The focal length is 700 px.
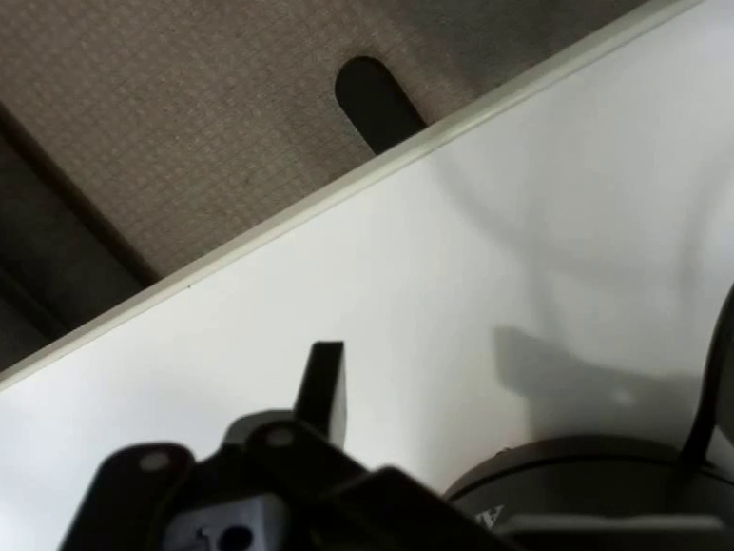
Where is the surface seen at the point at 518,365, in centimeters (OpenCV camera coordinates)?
(5.1, 3.0, 23.1)

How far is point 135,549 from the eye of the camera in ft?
0.295

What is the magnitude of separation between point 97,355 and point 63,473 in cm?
7.6

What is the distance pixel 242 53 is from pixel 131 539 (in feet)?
3.166

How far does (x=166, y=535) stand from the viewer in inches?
3.77

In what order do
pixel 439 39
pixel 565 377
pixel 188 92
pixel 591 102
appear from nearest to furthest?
pixel 591 102, pixel 565 377, pixel 439 39, pixel 188 92

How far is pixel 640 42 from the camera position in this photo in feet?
0.561

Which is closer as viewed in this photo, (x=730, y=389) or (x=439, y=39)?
(x=730, y=389)

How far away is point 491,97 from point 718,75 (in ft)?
0.189

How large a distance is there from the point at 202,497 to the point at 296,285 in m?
0.122

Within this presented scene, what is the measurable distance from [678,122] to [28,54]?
1.077 metres

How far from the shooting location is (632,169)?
0.187 meters

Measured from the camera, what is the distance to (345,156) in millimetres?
1037

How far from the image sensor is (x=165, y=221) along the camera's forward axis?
3.831 feet

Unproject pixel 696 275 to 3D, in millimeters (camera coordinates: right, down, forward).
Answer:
(97, 0, 201)

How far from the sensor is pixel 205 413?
10.62 inches

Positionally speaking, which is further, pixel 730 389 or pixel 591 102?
pixel 591 102

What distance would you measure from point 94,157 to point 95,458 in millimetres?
927

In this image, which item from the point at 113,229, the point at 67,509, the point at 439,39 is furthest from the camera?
the point at 113,229

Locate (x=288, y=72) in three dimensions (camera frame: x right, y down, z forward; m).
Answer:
(-0.108, -0.282, 0.985)

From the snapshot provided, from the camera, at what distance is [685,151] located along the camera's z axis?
0.182 meters

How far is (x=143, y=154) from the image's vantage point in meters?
1.104
